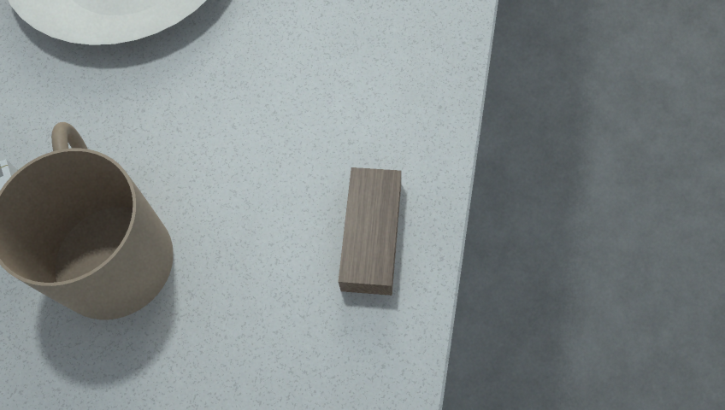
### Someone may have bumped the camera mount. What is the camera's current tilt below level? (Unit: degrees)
approx. 66 degrees

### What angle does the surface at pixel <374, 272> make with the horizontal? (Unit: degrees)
approx. 0 degrees

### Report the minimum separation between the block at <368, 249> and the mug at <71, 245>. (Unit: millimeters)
approx. 122 mm

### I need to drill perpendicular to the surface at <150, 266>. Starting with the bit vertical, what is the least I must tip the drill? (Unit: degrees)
approx. 88 degrees

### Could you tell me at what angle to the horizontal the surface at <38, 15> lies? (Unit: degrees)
approx. 28 degrees

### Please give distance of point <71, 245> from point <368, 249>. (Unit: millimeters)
approx. 220 mm

